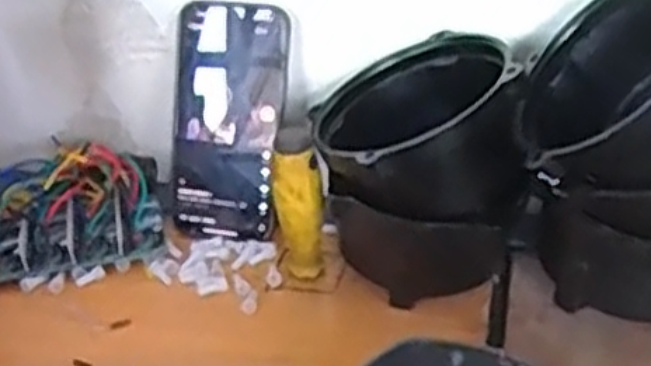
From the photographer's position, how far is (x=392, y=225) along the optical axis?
587 millimetres

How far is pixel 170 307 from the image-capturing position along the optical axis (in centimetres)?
63.2

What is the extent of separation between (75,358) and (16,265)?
116 mm

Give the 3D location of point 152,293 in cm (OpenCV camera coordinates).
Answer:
(-11.8, 7.5, 65.2)

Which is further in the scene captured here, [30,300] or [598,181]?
[30,300]

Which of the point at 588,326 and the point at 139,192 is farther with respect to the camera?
the point at 139,192

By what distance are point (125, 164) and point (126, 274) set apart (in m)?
0.100

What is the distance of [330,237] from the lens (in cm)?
68.7

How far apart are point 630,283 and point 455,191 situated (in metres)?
0.112

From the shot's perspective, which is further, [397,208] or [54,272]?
[54,272]

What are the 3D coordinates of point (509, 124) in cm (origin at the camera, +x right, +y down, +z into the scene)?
(10.7, -3.4, 58.2)

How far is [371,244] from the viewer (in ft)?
1.978

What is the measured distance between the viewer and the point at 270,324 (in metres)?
0.612

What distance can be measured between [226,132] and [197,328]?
15.8 cm

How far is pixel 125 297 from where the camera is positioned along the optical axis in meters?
0.648

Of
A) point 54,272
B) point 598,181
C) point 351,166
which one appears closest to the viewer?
point 598,181

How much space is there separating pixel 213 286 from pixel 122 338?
7.5 cm

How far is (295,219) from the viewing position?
626 mm

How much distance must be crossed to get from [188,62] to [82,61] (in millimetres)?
104

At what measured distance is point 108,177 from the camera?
0.726 m

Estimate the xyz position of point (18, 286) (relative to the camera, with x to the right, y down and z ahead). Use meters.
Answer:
(-0.211, 0.071, 0.653)

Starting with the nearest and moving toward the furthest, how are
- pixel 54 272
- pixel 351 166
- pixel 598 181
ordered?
pixel 598 181 < pixel 351 166 < pixel 54 272

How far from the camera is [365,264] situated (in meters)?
0.621
